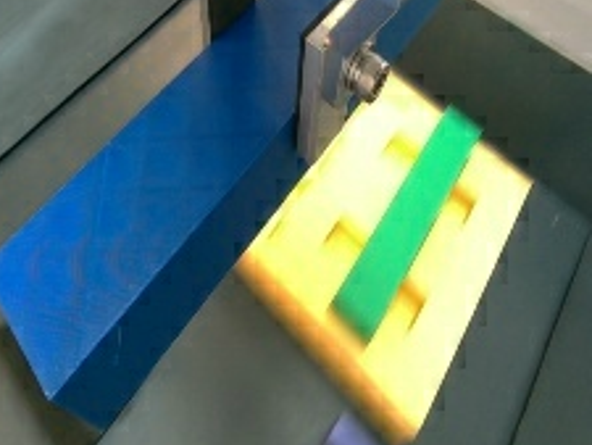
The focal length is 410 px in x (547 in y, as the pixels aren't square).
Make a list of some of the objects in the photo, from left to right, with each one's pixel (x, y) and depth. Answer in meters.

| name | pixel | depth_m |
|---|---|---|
| yellow board | [298, 261] | 0.376 |
| green strip | [372, 285] | 0.339 |

